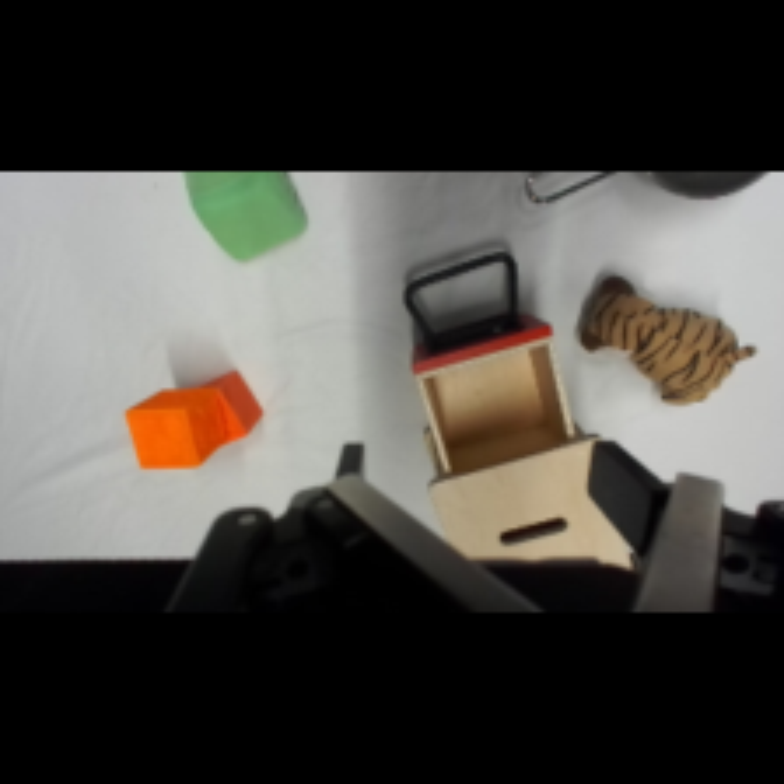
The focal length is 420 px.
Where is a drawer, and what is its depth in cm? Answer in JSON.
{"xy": [488, 407], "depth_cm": 45.8}
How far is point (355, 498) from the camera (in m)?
0.103
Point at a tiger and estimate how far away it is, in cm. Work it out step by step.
Position in the image: (663, 337)
Edges: (593, 295), (722, 379)
Apparent span = √((722 - 593)² + (379 - 295)²) = 154 px
Physical span ≈ 13.4 cm
Depth = focal length · physical span / apparent span = 420 · 13.4 / 154 = 36.5 cm
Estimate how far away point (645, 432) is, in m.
0.473
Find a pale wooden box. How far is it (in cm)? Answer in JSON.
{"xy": [526, 509], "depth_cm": 38.4}
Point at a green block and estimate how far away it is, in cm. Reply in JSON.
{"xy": [246, 211], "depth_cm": 35.7}
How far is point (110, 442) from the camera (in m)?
0.496
